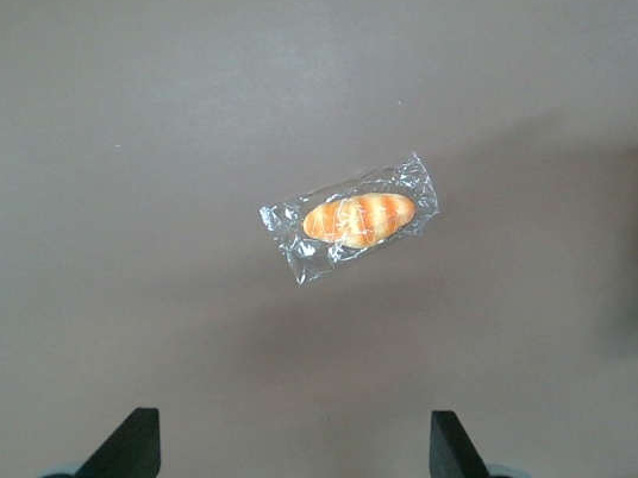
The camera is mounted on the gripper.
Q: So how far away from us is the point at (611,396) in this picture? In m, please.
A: Roughly 0.640 meters
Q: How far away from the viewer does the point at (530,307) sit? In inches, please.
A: Roughly 23.8 inches
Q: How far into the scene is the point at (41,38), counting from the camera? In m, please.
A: Roughly 0.511 meters
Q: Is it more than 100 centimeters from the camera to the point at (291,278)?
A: No
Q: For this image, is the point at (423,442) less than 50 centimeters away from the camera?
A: No
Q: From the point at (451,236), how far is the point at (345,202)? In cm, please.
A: Roughly 14.4 centimeters
